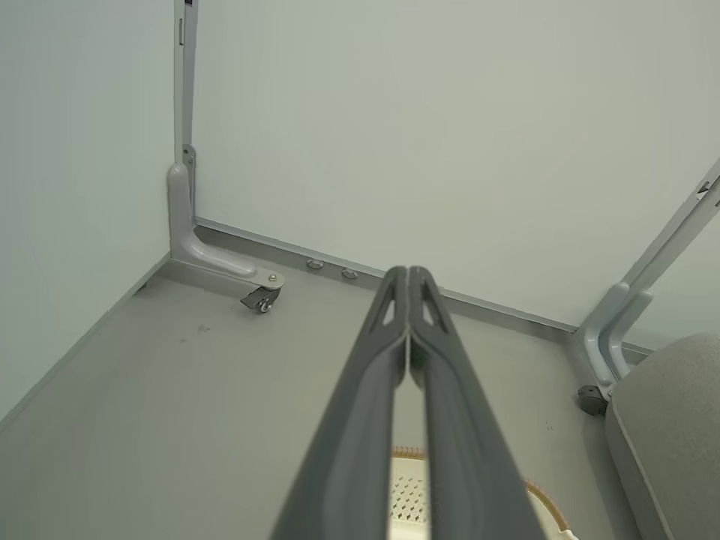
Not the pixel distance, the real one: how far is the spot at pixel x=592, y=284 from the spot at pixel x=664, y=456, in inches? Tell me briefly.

The spot at pixel x=592, y=284 and the spot at pixel x=664, y=456 are 14.6 inches apart.

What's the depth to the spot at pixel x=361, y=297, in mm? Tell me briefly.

The depth of the spot at pixel x=361, y=297 is 845 millimeters.

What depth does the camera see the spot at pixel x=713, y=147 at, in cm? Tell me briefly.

Seen from the camera, the spot at pixel x=713, y=147 lies at a depth of 56.9 centimeters.

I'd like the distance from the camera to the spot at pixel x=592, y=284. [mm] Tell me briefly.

Relative to the camera, the spot at pixel x=592, y=284 sits at a depth of 763 millimeters.

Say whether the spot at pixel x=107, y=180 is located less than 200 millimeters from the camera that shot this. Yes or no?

no

